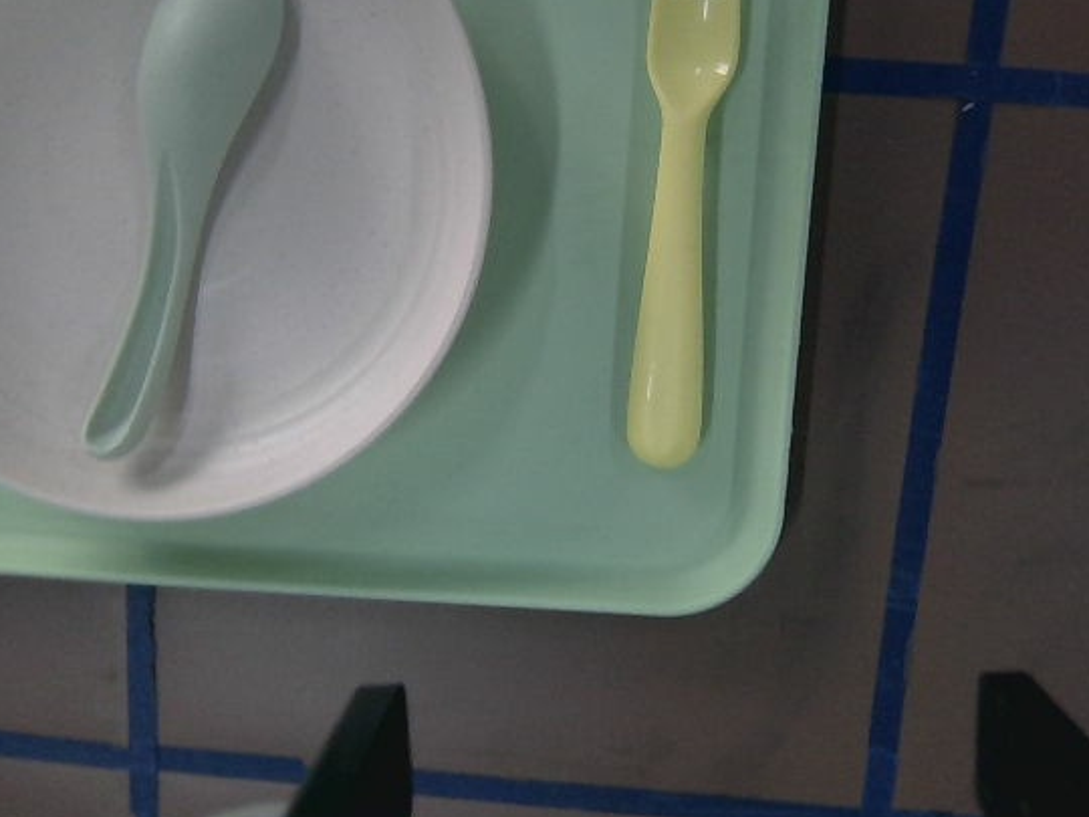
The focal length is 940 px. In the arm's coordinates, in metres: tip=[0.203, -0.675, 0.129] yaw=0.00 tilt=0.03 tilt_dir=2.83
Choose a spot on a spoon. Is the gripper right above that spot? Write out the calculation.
Spoon: pixel (216, 27)
Going straight down, the gripper lands at: (670, 510)
Offset right in the picture ≈ -0.123 m
Offset up in the picture ≈ 0.143 m
Picture right, in the arm's axes = (cos(yaw), sin(yaw)) = (cos(0.00), sin(0.00)) = (1.000, 0.000)
Picture up, in the arm's axes = (-sin(yaw), cos(yaw)) = (0.000, 1.000)
Move = offset right · picture right + offset up · picture up = -0.123 · (1.000, 0.000) + 0.143 · (0.000, 1.000) = (-0.123, 0.143) m
New position = tip + move = (0.203, -0.675) + (-0.123, 0.143) = (0.080, -0.532) m
Length of the move = √((-0.123)² + 0.143²) = 0.189 m
Lined up (within 0.02 m)? 0.189 ≥ 0.02, so no
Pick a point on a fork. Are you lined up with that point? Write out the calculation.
Fork: pixel (696, 7)
Going straight down, the gripper lands at: (670, 510)
Offset right in the picture ≈ 0.009 m
Offset up in the picture ≈ 0.146 m
Picture right, in the arm's axes = (cos(yaw), sin(yaw)) = (cos(0.00), sin(0.00)) = (1.000, 0.000)
Picture up, in the arm's axes = (-sin(yaw), cos(yaw)) = (0.000, 1.000)
Move = offset right · picture right + offset up · picture up = 0.009 · (1.000, 0.000) + 0.146 · (0.000, 1.000) = (0.009, 0.146) m
New position = tip + move = (0.203, -0.675) + (0.009, 0.146) = (0.212, -0.529) m
Length of the move = √(0.009² + 0.146²) = 0.146 m
Lined up (within 0.02 m)? 0.146 ≥ 0.02, so no
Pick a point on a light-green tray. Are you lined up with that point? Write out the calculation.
Light-green tray: pixel (503, 493)
Going straight down, the gripper lands at: (670, 510)
Offset right in the picture ≈ -0.052 m
Offset up in the picture ≈ 0.006 m
Picture right, in the arm's axes = (cos(yaw), sin(yaw)) = (cos(0.00), sin(0.00)) = (1.000, 0.000)
Picture up, in the arm's axes = (-sin(yaw), cos(yaw)) = (0.000, 1.000)
Move = offset right · picture right + offset up · picture up = -0.052 · (1.000, 0.000) + 0.006 · (0.000, 1.000) = (-0.052, 0.006) m
New position = tip + move = (0.203, -0.675) + (-0.052, 0.006) = (0.151, -0.669) m
Length of the move = √((-0.052)² + 0.006²) = 0.052 m
Lined up (within 0.02 m)? 0.052 ≥ 0.02, so no
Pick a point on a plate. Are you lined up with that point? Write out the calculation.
Plate: pixel (355, 200)
Going straight down, the gripper lands at: (670, 510)
Offset right in the picture ≈ -0.090 m
Offset up in the picture ≈ 0.096 m
Picture right, in the arm's axes = (cos(yaw), sin(yaw)) = (cos(0.00), sin(0.00)) = (1.000, 0.000)
Picture up, in the arm's axes = (-sin(yaw), cos(yaw)) = (0.000, 1.000)
Move = offset right · picture right + offset up · picture up = -0.090 · (1.000, 0.000) + 0.096 · (0.000, 1.000) = (-0.090, 0.096) m
New position = tip + move = (0.203, -0.675) + (-0.090, 0.096) = (0.113, -0.579) m
Length of the move = √((-0.090)² + 0.096²) = 0.132 m
Lined up (within 0.02 m)? 0.132 ≥ 0.02, so no
